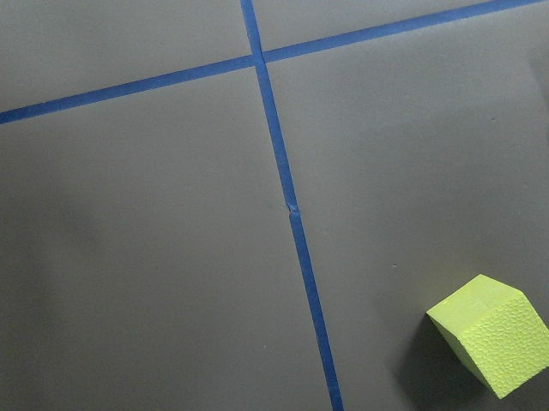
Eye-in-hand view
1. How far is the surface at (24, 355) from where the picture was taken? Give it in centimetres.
34.9 cm
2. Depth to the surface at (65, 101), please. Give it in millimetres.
342 mm
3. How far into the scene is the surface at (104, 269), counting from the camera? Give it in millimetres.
348 mm
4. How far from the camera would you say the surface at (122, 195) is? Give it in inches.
13.6 in
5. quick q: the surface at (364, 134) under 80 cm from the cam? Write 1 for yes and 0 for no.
1
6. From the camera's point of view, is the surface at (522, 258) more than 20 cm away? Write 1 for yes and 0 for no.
1
